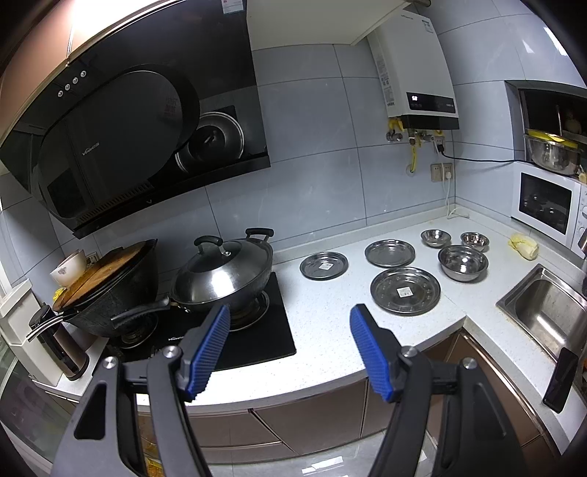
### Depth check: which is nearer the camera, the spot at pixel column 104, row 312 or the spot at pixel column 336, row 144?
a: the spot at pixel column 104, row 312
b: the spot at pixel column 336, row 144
a

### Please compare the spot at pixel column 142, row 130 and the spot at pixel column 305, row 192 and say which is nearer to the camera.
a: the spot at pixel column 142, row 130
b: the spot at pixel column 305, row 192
a

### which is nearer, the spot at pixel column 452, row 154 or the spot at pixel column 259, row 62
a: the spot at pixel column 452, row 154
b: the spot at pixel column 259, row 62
b

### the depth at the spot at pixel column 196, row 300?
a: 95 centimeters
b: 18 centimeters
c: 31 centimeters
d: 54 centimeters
d

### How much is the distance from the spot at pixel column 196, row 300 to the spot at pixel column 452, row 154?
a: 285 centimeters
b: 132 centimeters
b

